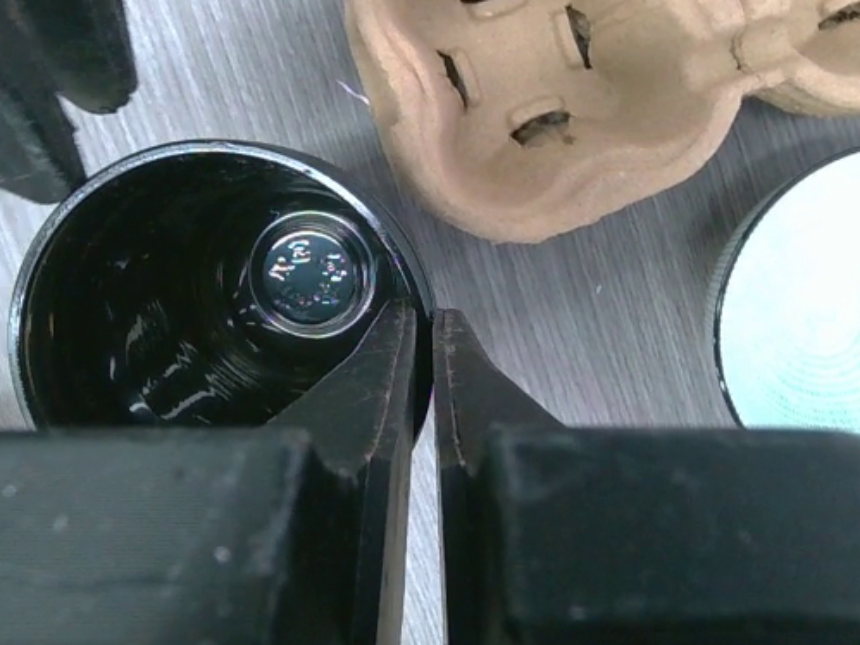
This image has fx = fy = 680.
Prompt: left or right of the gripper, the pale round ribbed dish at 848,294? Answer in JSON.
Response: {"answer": "right"}

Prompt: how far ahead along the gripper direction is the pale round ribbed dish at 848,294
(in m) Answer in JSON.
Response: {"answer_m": 0.060}

